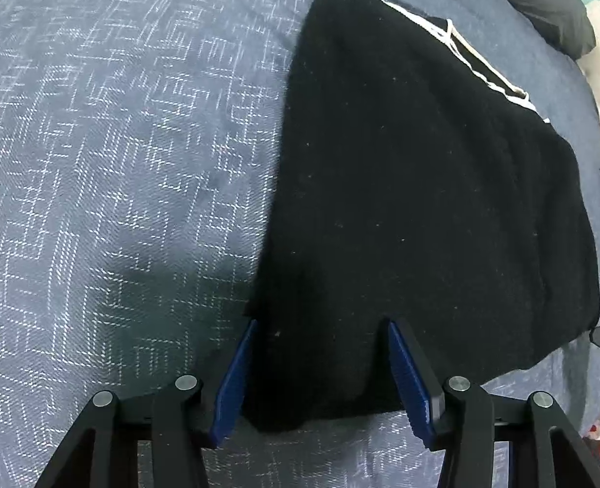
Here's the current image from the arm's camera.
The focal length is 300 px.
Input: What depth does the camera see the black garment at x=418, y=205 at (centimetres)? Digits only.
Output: 15.4
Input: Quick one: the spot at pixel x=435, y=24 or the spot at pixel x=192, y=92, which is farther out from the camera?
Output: spot at pixel x=435, y=24
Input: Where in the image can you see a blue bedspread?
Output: x=78, y=156
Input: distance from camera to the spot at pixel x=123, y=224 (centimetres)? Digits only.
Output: 10.4
